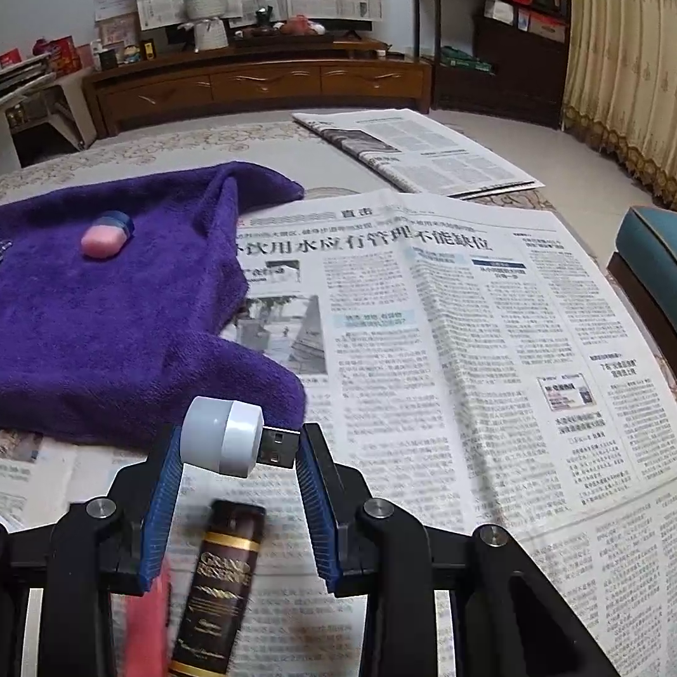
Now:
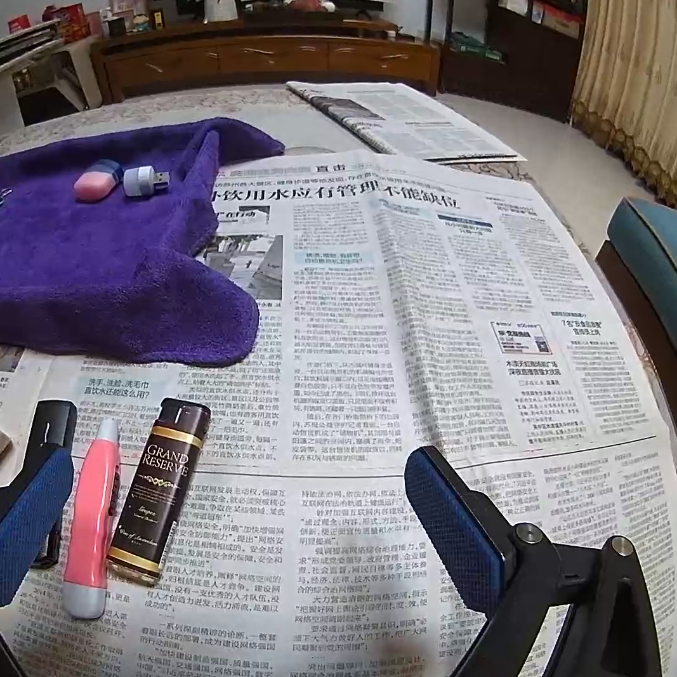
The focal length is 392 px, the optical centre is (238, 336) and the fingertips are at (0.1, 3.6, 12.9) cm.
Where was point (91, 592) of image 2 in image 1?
out of view
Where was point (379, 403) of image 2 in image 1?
[438, 482]
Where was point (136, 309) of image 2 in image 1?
[170, 405]
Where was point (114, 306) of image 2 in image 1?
[145, 403]
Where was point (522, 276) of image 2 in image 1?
[560, 321]
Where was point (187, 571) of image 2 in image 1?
[255, 676]
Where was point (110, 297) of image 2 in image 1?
[139, 393]
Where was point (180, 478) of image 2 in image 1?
[241, 587]
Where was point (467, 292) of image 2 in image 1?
[512, 347]
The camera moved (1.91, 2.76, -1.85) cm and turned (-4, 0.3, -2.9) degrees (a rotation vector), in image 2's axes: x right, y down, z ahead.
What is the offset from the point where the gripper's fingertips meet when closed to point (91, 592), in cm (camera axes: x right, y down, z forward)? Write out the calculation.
Match in image 1: out of view, so can't triangulate
Depth by eye ≈ 11.9 cm
Right of the camera ≈ -5.6 cm
Down from the camera ≈ 9.8 cm
Offset = (right, down, depth) − fingertips = (-5.6, 9.8, 11.9) − (0.1, 3.6, 12.9) = (-5.7, 6.2, -1.0) cm
Is that point where the fingertips would close? no
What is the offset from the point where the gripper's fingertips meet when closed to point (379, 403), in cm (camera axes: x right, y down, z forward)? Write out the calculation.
Match in image 1: (438, 482)
Lens distortion: too large to triangulate
Depth by eye ≈ 17.0 cm
Right of the camera ≈ 6.4 cm
Down from the camera ≈ 3.1 cm
Offset = (right, down, depth) − fingertips = (6.4, 3.1, 17.0) − (0.1, 3.6, 12.9) = (6.3, -0.5, 4.1) cm
Is that point where the fingertips would close? no
